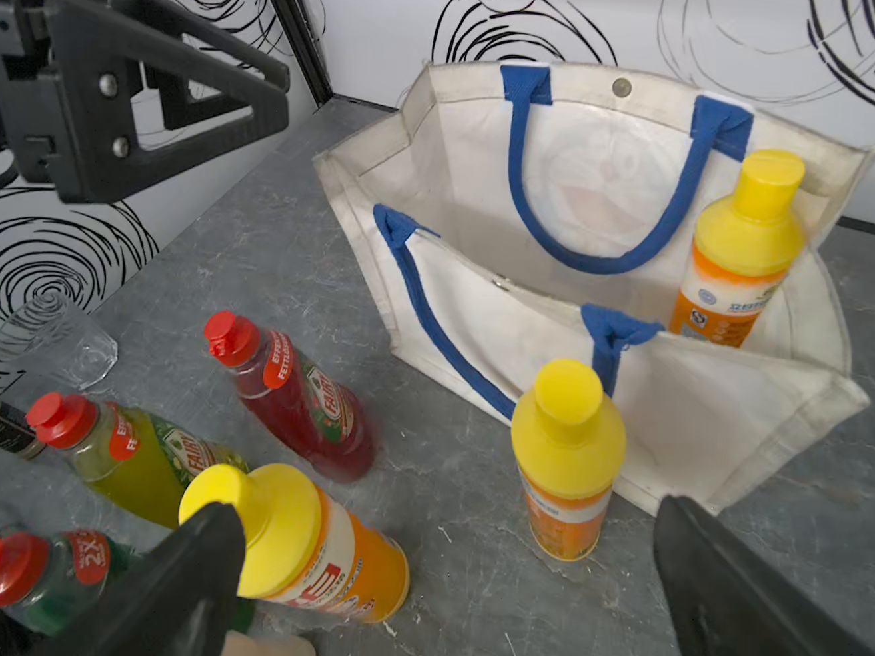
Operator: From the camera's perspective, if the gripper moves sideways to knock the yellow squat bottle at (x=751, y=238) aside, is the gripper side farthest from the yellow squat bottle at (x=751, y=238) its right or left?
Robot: left
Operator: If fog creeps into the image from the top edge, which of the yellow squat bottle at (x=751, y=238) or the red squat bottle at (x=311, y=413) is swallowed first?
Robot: the yellow squat bottle
